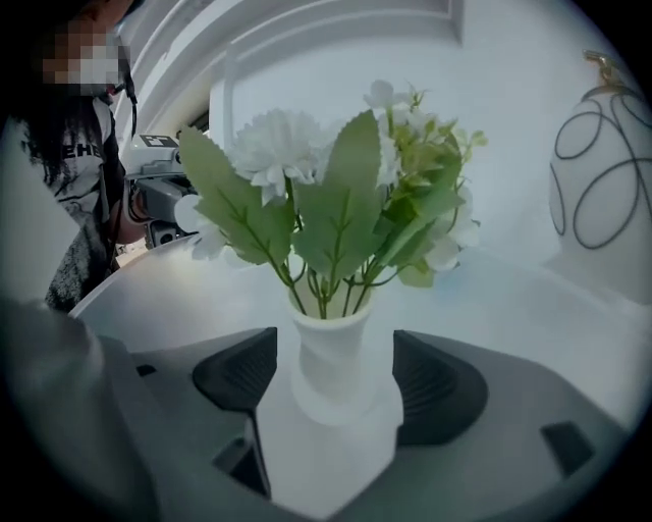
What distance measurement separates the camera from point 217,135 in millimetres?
476

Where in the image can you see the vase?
[330,367]

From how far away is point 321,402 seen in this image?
15.4 cm
